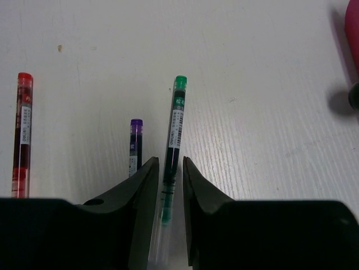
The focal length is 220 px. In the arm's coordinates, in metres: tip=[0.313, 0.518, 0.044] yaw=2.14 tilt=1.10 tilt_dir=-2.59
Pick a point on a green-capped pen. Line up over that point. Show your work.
Green-capped pen: at (178, 118)
Spot straight below the gripper: (170, 165)
Gap right in the picture: about 0.005 m
Gap up in the picture: about 0.036 m
Picture right, in the arm's axes = (cos(yaw), sin(yaw)) = (cos(2.14), sin(2.14)) = (-0.539, 0.842)
Picture up, in the arm's axes = (-sin(yaw), cos(yaw)) = (-0.842, -0.539)
Move = gap right * picture right + gap up * picture up = 0.005 * (-0.539, 0.842) + 0.036 * (-0.842, -0.539) = (-0.033, -0.015) m
New position = tip + move = (0.313, 0.518) + (-0.033, -0.015) = (0.280, 0.503) m
Length of the move = sqrt((-0.033)^2 + (-0.015)^2) = 0.036 m
Lined up to begin with (within 0.02 m)? 0.036 >= 0.02, so no
